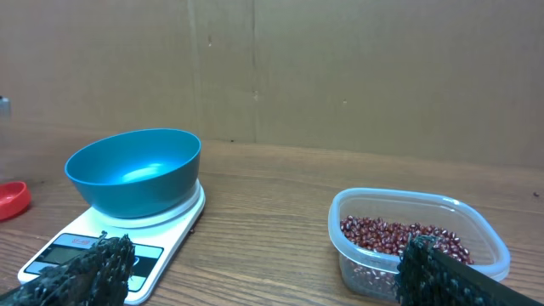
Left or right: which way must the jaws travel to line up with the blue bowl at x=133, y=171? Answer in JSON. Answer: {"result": "left"}
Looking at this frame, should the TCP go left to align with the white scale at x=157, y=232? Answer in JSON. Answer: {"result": true}
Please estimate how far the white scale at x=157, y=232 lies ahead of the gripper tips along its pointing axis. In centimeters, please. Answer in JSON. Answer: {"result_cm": 19.6}
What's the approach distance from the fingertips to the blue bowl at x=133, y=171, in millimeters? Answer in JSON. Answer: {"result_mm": 308}
